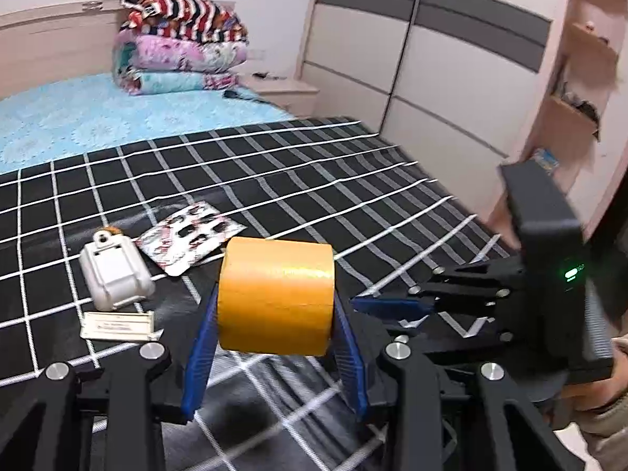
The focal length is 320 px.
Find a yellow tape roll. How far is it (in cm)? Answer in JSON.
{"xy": [276, 296], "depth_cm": 10.5}
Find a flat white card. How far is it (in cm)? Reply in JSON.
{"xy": [117, 326], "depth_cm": 20.9}
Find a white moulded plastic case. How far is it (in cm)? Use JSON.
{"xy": [110, 277], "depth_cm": 22.2}
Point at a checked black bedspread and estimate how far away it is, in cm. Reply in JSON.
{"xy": [318, 186], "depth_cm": 41.7}
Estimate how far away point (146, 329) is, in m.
0.214
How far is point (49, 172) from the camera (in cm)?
33.4
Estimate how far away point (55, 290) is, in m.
0.219
